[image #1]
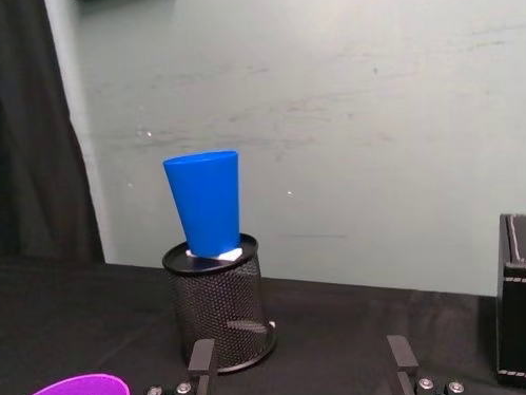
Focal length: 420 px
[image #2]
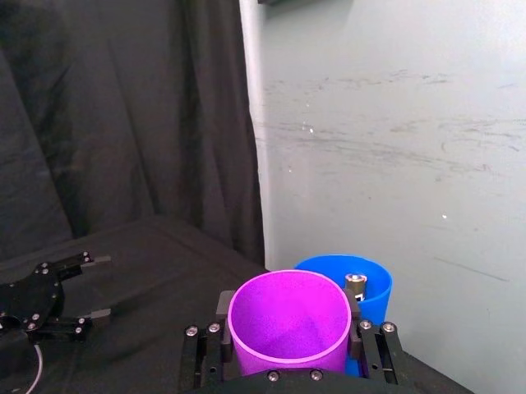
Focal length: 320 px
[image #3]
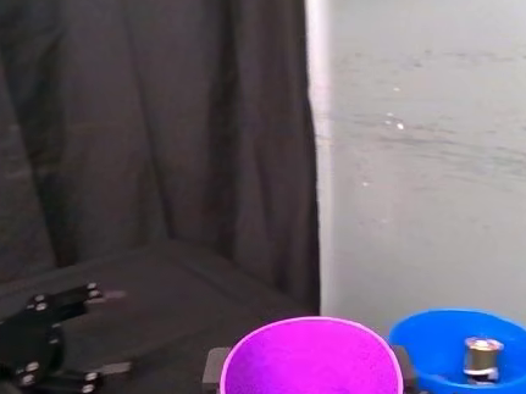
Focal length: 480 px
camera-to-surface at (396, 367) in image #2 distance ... 12.0 centimetres
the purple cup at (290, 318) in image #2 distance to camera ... 16.5 centimetres
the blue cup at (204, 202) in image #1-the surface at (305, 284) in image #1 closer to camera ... the blue cup at (204, 202) in image #1
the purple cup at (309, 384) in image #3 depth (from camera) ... 16.3 centimetres
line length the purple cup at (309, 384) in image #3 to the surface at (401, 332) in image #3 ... 8.3 centimetres
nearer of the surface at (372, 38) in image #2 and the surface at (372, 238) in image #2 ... the surface at (372, 38) in image #2
